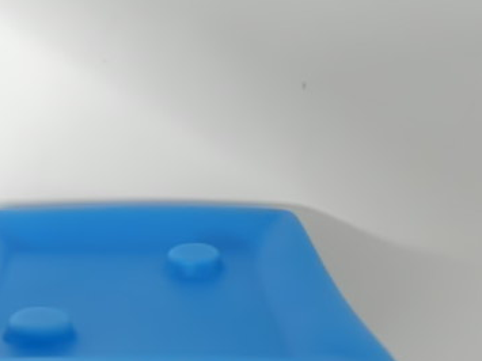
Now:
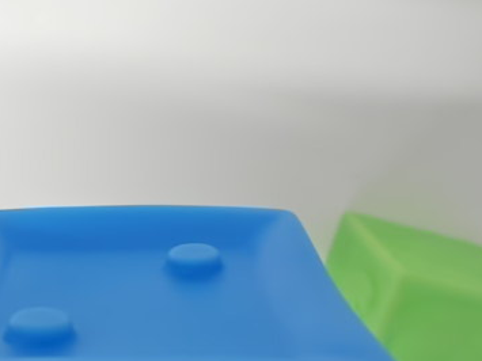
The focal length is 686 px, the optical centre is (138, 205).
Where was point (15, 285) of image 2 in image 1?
moved
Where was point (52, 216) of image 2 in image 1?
moved
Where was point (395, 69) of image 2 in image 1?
out of view
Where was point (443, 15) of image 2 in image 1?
out of view
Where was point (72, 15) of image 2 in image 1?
out of view
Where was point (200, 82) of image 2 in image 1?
out of view
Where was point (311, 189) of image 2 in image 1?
out of view
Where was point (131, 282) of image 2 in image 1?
moved
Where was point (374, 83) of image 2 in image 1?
out of view
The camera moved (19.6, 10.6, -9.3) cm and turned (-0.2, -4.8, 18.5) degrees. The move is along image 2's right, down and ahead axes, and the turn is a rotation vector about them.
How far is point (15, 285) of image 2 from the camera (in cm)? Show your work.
In image 1: it moved, so can't triangulate
Depth by eye ≈ 9.2 cm
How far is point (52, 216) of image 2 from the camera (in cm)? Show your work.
In image 1: it moved, so can't triangulate
Depth by eye ≈ 10.6 cm
